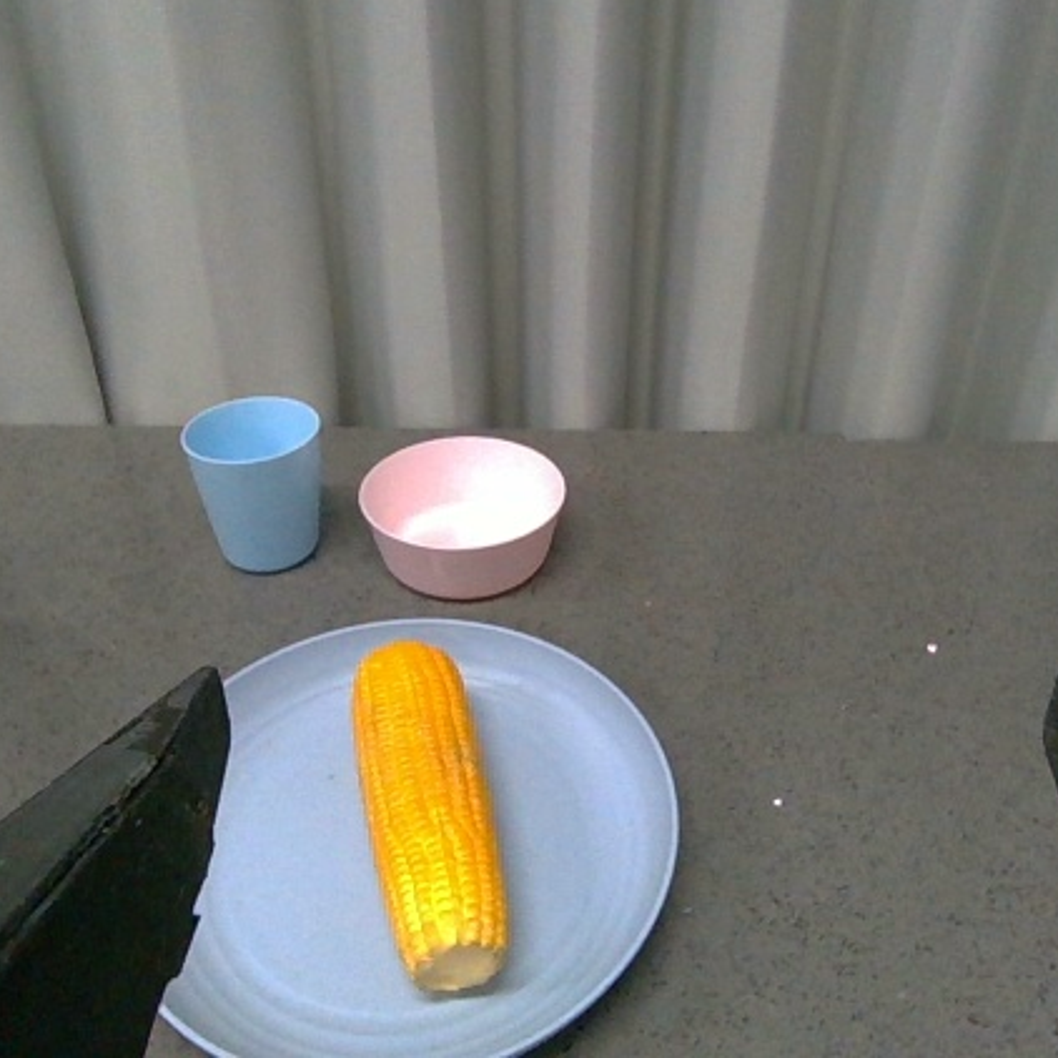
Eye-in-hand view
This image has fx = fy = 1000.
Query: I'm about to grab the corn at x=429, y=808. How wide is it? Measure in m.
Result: Probably around 0.047 m.
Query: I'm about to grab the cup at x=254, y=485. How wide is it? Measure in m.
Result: Probably around 0.068 m.
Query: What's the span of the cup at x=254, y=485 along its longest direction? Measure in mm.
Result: I'd put the cup at x=254, y=485 at 106 mm.
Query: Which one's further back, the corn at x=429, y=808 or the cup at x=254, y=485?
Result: The cup is the farther one.
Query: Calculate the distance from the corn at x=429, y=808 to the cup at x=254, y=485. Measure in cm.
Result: That's roughly 23.2 cm.
